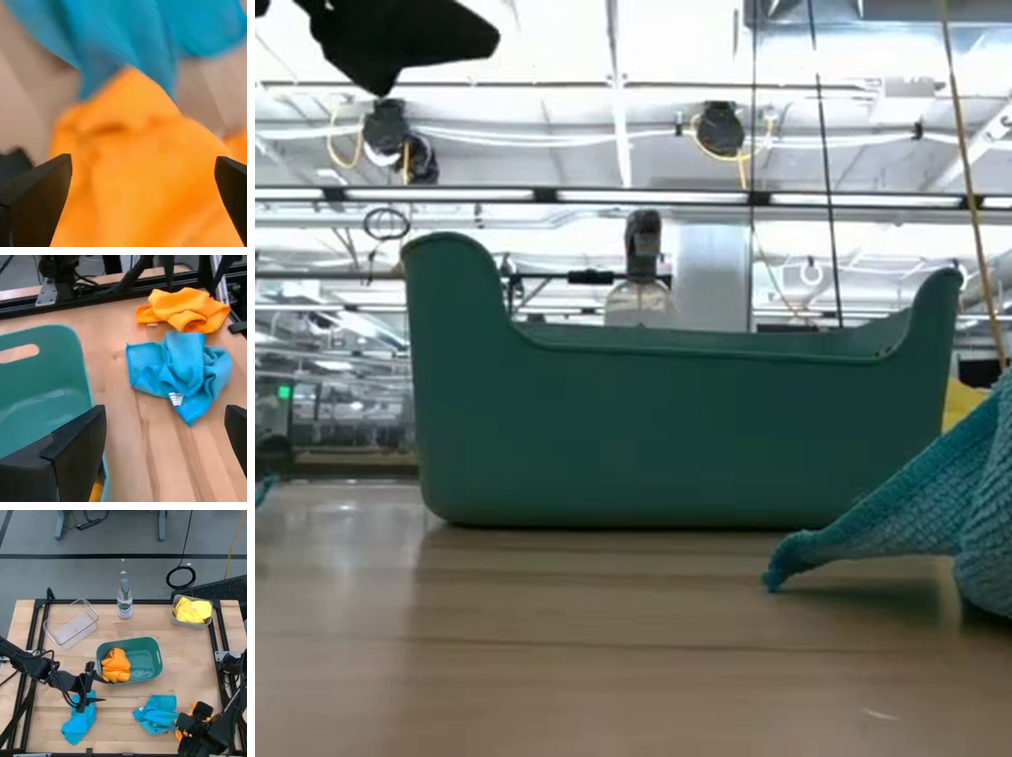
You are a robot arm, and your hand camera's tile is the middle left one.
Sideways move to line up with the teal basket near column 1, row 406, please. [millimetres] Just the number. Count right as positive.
-242
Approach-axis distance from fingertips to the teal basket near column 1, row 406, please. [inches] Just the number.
8.6
